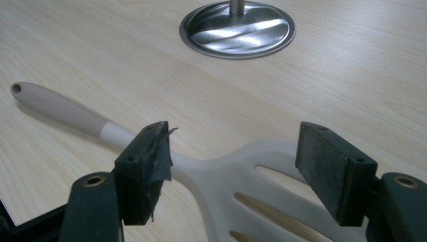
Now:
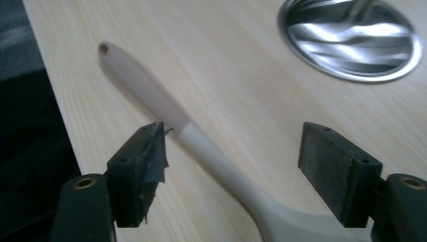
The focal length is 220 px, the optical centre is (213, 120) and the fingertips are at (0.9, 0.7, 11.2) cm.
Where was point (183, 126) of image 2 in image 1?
[102, 127]
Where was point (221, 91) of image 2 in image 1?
[139, 95]
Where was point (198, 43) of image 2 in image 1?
[114, 66]
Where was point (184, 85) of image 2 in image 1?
[104, 99]
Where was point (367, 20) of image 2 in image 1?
[247, 14]
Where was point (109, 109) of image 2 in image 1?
[30, 138]
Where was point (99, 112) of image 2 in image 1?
[20, 144]
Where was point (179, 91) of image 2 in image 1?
[100, 105]
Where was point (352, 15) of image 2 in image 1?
[234, 13]
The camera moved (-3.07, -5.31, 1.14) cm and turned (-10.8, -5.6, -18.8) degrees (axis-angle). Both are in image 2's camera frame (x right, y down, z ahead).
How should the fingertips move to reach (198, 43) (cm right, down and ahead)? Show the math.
Same point in image 1: (114, 66)
Lens distortion: small
With the camera's turn undone = (114, 66) rotated by (10.8, 5.6, 18.8) degrees = (162, -5)
Shift in y = -5 - 43 = -48 px
Pixels from centre = -5 - 120 = -125 px
Depth = (focal length · move down - pixels from centre · move ahead) / shift = (220 · (-5.31) - (-125) · 1.14) / (-48) = (-1168.2 - (-142.5)) / (-48) = -1025.7 / (-48) = 21.4 cm
Right of the camera = (x - centre x) · depth / focal length = (198 - 213) · 21.4 / 220 = -1.5 cm
Down from the camera = (y - centre y) · depth / focal length = (43 - 120) · 21.4 / 220 = -7.5 cm
From the fingertips = (right, down, depth) - fingertips = (-1.5, -7.5, 21.4) - (0.9, 0.7, 11.2) = (-2.4, -8.2, 10.2) cm
Between the fingers? no
